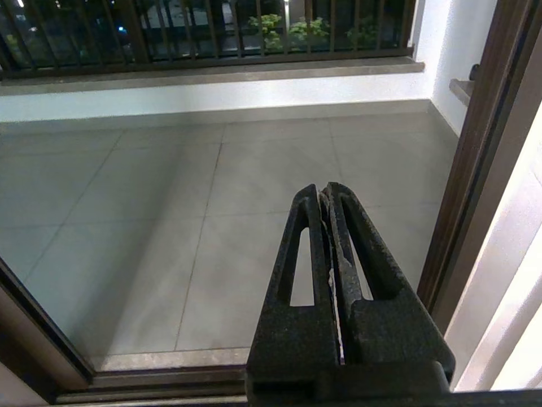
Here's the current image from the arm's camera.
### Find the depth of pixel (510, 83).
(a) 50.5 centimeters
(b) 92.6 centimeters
a

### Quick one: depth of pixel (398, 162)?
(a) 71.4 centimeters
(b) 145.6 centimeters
b

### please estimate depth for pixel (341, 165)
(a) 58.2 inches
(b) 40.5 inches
a

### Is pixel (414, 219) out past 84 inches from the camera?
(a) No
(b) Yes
a

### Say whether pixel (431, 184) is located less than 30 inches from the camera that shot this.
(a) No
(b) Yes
a

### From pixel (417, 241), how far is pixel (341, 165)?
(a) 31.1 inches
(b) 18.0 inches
b

